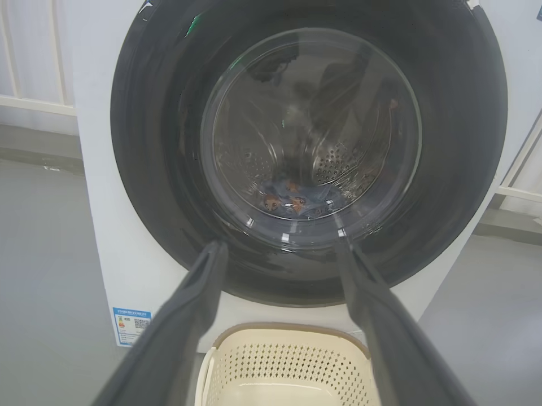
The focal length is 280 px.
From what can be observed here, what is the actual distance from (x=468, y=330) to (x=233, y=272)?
734 millimetres

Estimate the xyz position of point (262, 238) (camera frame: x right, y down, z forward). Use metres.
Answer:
(-0.011, 0.056, 0.426)

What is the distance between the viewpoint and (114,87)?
0.291 meters

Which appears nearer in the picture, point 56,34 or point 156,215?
point 156,215

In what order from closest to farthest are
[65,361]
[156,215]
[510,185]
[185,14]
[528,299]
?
[185,14], [156,215], [65,361], [528,299], [510,185]

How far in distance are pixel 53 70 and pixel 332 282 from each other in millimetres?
1172

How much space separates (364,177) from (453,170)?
123 millimetres

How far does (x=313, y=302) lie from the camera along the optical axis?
0.421 meters

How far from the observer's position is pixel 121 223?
407 millimetres

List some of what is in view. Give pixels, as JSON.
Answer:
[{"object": "clothes", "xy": [290, 200]}]

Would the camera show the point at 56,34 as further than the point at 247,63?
Yes

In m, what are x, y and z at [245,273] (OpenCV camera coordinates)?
(-0.036, 0.104, 0.407)

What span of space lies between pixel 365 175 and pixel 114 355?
0.582 meters

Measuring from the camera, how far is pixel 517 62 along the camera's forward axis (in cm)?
29.4

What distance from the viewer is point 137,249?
1.409 feet

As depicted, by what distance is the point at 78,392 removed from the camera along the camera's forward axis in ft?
1.589

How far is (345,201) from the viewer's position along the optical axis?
0.442 m

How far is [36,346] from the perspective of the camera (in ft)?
1.786
